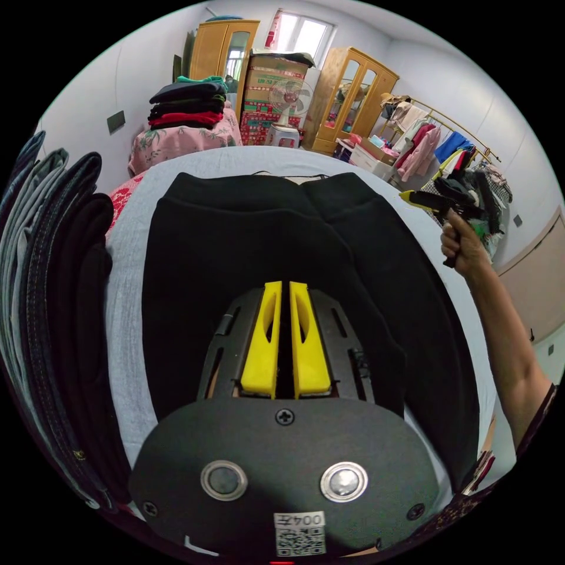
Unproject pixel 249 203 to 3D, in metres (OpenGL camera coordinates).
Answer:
(-0.053, 0.126, -0.227)

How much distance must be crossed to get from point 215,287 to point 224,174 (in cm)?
25.5

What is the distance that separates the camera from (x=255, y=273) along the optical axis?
0.609 ft

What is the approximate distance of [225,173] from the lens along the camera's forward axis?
0.276 meters

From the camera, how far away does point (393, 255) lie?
9.94 inches

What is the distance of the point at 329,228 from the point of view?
9.53 inches

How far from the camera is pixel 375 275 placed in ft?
0.742

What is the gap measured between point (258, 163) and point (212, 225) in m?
0.233

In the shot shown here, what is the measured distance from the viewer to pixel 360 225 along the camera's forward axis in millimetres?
268

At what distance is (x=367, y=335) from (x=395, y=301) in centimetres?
8.1

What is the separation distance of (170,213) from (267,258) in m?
0.152

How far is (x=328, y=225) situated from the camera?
249 millimetres

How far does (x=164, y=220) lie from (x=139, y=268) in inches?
2.81

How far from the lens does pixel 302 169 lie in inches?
13.00

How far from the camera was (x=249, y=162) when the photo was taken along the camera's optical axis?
0.310 m

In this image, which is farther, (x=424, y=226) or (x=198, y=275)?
(x=424, y=226)

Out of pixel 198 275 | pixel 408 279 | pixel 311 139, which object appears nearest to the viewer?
pixel 198 275

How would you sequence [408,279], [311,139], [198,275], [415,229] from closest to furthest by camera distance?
[198,275], [408,279], [415,229], [311,139]

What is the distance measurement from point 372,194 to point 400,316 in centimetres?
28.6

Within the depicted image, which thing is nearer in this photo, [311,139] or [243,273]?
[243,273]

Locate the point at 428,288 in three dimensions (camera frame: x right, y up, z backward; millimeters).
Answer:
(257, 0, -232)

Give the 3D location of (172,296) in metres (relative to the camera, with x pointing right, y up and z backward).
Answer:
(-0.118, -0.009, -0.152)
